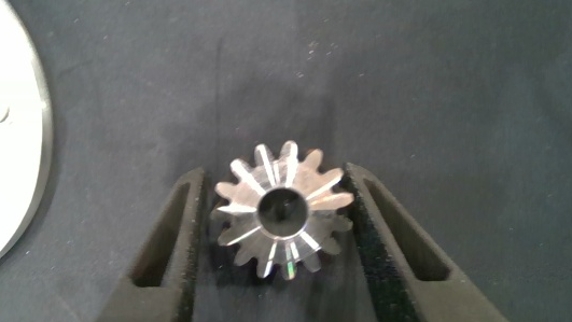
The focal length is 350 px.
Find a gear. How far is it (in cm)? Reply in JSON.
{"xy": [280, 210], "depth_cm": 11.0}
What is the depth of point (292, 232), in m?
0.104
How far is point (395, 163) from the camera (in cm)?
12.4
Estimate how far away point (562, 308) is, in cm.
13.1
